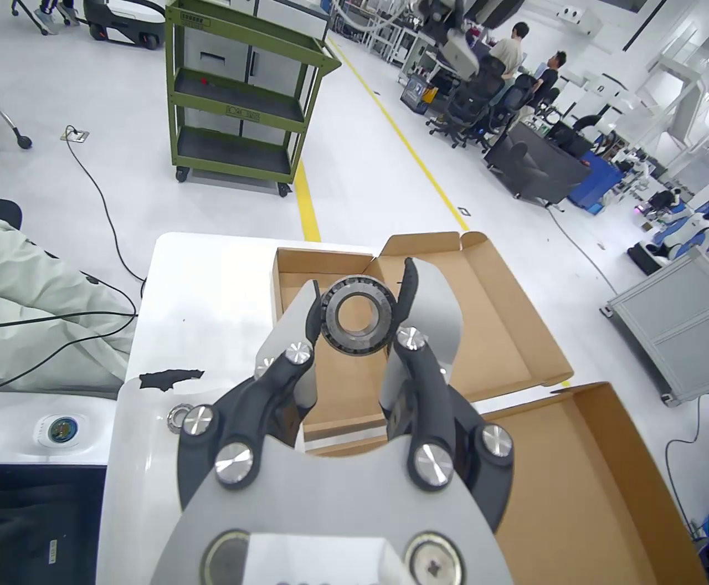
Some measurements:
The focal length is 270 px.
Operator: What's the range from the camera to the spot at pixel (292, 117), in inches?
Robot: Its depth is about 54.5 inches.
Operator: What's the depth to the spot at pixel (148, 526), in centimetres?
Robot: The depth is 28.4 centimetres.
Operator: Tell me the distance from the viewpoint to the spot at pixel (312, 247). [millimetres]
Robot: It's roughly 573 millimetres from the lens.
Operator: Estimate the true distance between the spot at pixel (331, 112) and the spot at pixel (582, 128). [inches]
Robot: Around 114.6 inches.
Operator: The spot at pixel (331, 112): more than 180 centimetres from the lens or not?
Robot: yes
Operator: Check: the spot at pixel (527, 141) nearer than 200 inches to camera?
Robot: yes
